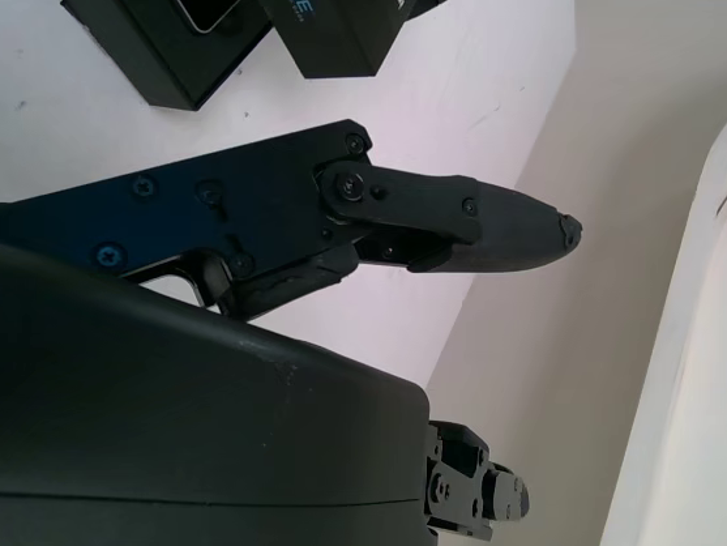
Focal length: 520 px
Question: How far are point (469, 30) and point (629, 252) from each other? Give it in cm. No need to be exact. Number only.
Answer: 52

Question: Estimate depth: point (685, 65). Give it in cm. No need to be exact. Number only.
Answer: 99

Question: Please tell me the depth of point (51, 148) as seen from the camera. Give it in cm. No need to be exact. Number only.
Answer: 23

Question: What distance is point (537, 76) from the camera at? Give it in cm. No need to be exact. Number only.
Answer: 74

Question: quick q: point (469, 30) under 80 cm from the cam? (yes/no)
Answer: yes

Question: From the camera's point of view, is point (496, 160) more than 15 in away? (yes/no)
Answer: yes

